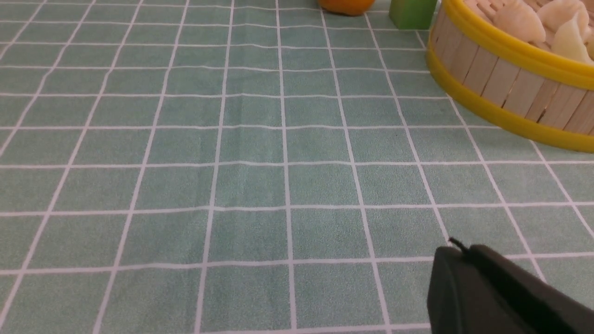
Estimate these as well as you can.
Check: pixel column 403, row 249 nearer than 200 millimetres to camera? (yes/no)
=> No.
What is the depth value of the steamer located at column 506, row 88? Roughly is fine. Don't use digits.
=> Three hundred twenty-two millimetres.
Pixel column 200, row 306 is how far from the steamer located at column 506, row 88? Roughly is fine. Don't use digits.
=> Two hundred sixty-nine millimetres.
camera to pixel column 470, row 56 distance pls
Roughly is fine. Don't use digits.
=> Three hundred thirty-nine millimetres.
